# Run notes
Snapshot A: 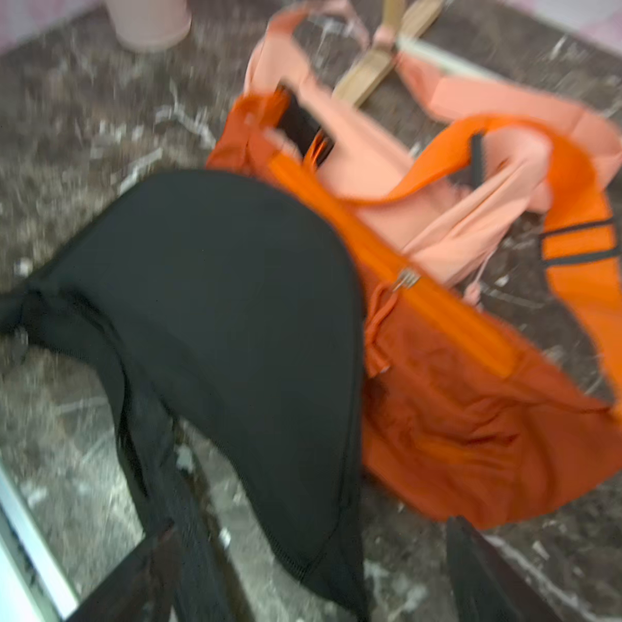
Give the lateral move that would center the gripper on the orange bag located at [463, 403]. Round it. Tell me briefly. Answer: Estimate: 0.08 metres right.
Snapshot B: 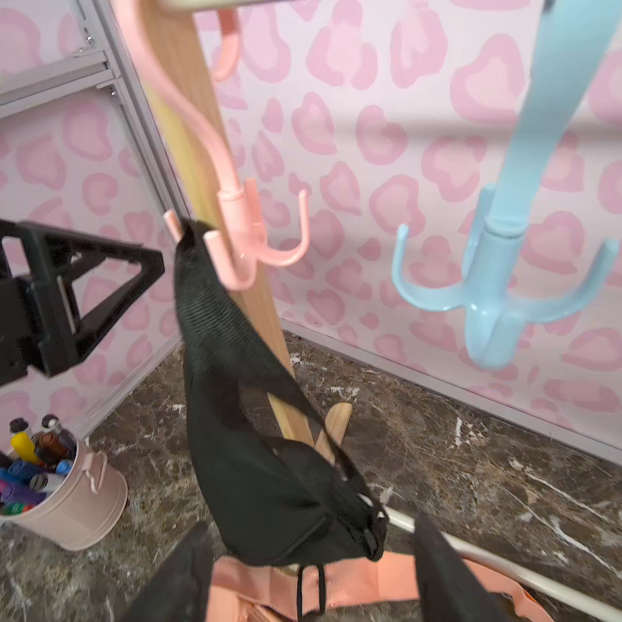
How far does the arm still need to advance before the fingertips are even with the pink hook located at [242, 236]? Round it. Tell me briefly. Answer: Looks like 0.10 metres.
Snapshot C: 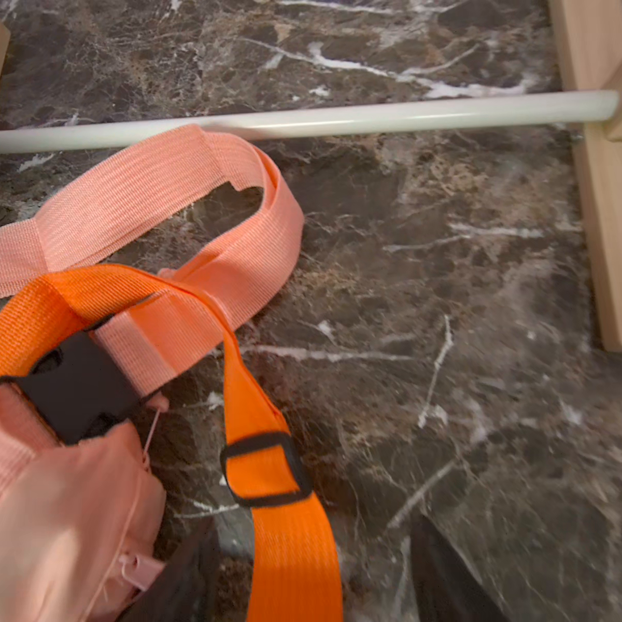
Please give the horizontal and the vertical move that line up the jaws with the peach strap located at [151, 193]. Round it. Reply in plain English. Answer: 0.10 metres left and 0.05 metres up to line up with the peach strap located at [151, 193].
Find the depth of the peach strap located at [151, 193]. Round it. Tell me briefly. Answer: Approximately 0.20 metres.
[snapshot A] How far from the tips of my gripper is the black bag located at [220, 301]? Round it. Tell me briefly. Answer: Close to 0.16 metres.
